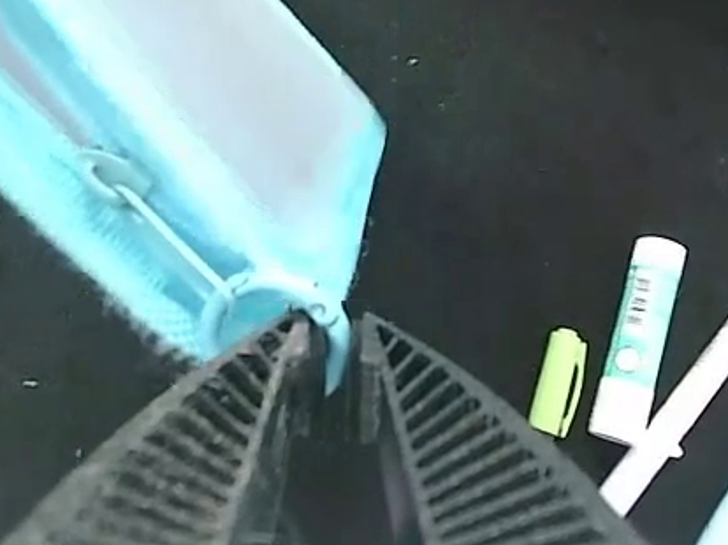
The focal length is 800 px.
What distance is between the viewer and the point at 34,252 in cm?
30.3

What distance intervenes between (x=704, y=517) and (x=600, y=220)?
4.81 inches

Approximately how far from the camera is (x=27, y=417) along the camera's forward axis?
0.295 metres

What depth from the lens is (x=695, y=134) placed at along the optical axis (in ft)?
1.103

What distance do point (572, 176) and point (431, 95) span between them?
0.068 metres

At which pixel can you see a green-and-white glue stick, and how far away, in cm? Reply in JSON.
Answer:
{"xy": [637, 340], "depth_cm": 31.4}

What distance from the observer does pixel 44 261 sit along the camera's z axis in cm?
30.3

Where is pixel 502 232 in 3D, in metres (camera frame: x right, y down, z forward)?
(0.056, -0.016, 0.323)

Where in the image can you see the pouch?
[136,95]

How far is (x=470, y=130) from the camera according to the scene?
12.86 inches

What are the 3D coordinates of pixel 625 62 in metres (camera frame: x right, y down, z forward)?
(0.113, -0.091, 0.337)

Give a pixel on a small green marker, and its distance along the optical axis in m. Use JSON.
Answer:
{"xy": [560, 384], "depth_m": 0.311}

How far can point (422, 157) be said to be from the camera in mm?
323

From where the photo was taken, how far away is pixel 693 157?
1.098ft

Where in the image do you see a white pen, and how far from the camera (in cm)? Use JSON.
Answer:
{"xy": [698, 401], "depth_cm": 31.5}

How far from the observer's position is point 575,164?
32.9 cm

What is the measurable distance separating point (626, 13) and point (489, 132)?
0.280 feet

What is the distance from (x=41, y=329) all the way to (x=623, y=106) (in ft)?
0.818
